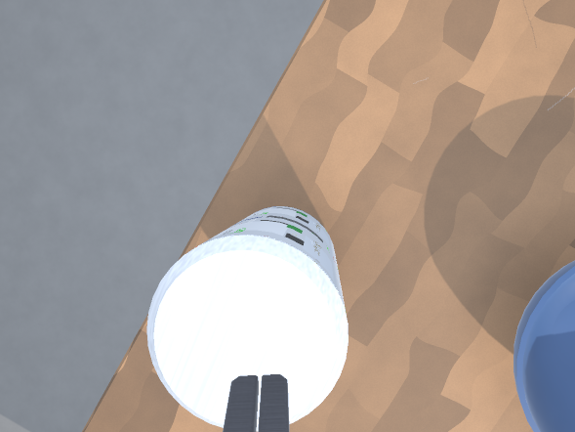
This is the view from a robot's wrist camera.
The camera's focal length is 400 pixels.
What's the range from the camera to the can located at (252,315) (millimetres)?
125 millimetres
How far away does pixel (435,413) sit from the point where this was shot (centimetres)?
24.9 centimetres
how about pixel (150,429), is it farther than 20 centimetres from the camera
yes
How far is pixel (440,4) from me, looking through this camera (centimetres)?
22.3 centimetres
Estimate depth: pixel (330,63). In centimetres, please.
23.2 centimetres
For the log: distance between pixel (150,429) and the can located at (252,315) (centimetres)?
19.5 centimetres
